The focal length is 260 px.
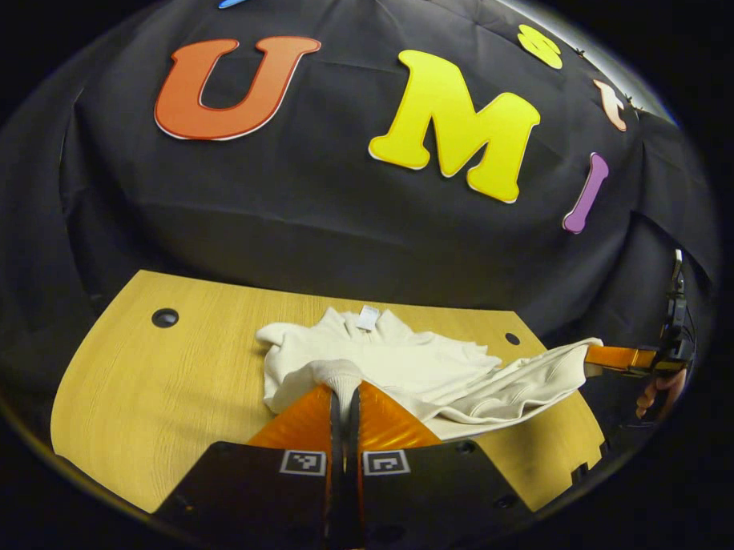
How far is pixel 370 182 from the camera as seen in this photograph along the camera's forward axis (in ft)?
1.39

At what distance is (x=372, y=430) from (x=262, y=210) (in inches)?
17.13

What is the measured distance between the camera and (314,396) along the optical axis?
12.2 centimetres

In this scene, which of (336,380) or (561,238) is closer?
(336,380)

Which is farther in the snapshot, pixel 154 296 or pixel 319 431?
pixel 154 296

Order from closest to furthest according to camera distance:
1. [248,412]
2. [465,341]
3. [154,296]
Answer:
[248,412]
[154,296]
[465,341]

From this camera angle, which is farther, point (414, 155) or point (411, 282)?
point (411, 282)

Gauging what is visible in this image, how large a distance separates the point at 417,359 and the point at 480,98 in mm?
569

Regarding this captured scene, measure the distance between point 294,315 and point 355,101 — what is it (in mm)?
455

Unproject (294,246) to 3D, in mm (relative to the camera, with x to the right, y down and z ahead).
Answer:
(-138, -63, 472)

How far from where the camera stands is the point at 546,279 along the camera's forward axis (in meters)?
0.66

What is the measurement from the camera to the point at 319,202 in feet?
1.41

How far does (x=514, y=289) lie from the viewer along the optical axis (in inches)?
25.61

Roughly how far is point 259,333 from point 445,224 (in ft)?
1.34

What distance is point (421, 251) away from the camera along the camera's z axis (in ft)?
1.72

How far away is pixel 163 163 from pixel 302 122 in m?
0.29

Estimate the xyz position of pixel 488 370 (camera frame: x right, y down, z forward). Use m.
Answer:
(0.235, 0.205, 0.421)

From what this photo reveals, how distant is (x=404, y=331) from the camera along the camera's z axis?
0.48m

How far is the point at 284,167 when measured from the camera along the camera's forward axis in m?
0.39

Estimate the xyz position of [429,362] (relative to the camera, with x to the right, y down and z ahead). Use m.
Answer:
(0.113, 0.175, 0.422)

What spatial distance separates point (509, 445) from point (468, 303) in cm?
43.3

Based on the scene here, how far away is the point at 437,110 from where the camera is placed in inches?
13.90

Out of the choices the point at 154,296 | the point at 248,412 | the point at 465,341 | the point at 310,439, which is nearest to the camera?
the point at 310,439
